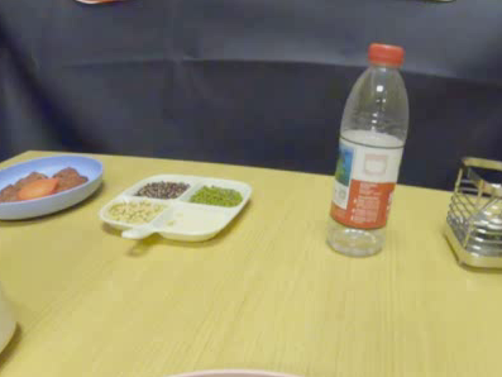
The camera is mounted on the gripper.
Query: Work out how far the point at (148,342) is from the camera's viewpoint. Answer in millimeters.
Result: It's 277 millimeters away.
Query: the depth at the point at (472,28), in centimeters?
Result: That's 61.3 centimeters.
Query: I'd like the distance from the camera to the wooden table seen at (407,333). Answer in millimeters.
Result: Maybe 288 millimeters.
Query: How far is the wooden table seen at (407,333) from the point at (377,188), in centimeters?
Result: My estimate is 16.2 centimeters.
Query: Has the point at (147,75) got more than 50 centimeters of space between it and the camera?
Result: Yes
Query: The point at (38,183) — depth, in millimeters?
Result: It's about 526 millimeters away.
